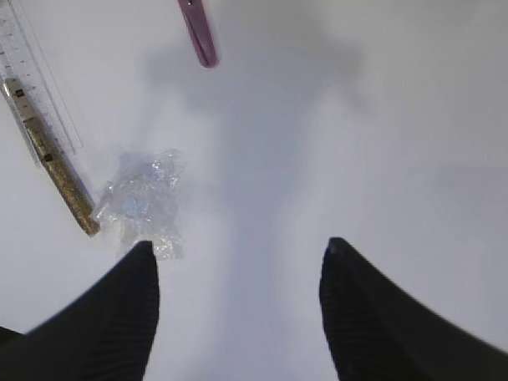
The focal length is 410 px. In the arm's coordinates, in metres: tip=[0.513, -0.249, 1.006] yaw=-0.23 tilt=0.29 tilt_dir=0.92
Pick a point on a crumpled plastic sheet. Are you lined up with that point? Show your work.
Crumpled plastic sheet: pixel (140, 200)
Where the gripper would land: (201, 152)
Error right in the picture ≈ -0.048 m
Error up in the picture ≈ -0.036 m
Picture right, in the arm's axes = (cos(yaw), sin(yaw)) = (cos(-0.23), sin(-0.23)) = (0.974, -0.228)
Picture up, in the arm's axes = (-sin(yaw), cos(yaw)) = (0.228, 0.974)
Move = error right × picture right + error up × picture up = -0.048 × (0.974, -0.228) + (-0.036) × (0.228, 0.974) = (-0.055, -0.024) m
Target = tip + move = (0.513, -0.249) + (-0.055, -0.024) = (0.458, -0.273) m
Length of the move = √((-0.055)² + (-0.024)²) = 0.060 m
Lined up (within 0.02 m)? 0.060 ≥ 0.02, so no
